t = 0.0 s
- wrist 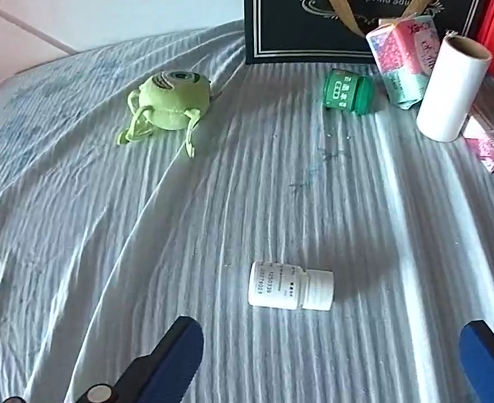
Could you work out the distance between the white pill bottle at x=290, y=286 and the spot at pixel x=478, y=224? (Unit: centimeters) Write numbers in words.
Seventeen centimetres
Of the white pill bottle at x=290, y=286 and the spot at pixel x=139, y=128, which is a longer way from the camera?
The spot at pixel x=139, y=128
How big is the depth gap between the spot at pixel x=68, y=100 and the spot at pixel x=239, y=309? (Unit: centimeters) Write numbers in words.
Eighteen centimetres
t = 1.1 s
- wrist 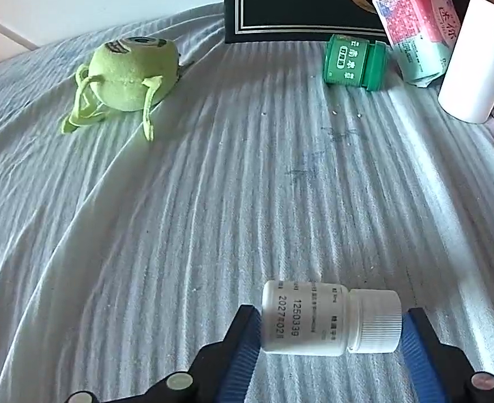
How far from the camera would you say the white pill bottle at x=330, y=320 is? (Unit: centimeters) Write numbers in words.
Eleven centimetres
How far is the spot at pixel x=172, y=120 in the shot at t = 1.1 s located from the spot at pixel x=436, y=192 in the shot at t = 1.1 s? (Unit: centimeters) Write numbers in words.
Eighteen centimetres
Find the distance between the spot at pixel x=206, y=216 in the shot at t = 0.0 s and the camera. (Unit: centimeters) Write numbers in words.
Twenty-seven centimetres
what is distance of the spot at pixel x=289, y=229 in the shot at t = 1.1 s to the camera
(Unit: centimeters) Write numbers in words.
Seventeen centimetres
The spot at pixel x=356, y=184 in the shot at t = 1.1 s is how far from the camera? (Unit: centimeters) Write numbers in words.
Eighteen centimetres
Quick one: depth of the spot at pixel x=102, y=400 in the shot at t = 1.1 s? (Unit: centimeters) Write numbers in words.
Twelve centimetres
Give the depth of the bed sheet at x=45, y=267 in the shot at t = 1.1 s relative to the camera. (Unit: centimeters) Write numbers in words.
Fifteen centimetres
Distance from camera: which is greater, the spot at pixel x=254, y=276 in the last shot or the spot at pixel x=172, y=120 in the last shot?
The spot at pixel x=172, y=120 in the last shot
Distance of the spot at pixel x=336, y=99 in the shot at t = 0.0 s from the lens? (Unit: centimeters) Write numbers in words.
Thirty-one centimetres
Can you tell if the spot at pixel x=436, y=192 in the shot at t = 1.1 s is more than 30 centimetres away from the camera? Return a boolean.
False
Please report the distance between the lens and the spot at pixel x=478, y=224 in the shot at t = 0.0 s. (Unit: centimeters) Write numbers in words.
Twenty-three centimetres
